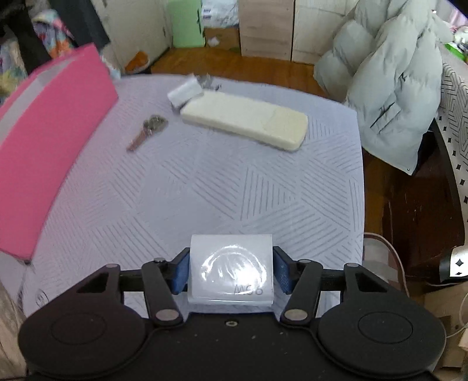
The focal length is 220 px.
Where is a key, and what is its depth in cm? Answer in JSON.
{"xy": [149, 130], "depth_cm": 23.5}
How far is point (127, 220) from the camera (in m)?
0.190
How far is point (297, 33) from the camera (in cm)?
130.8
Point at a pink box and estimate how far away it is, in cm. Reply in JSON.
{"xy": [50, 141], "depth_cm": 18.6}
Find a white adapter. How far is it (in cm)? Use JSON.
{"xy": [186, 92], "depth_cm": 23.0}
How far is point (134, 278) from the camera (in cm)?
8.6
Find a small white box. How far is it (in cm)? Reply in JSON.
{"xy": [231, 267], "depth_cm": 12.3}
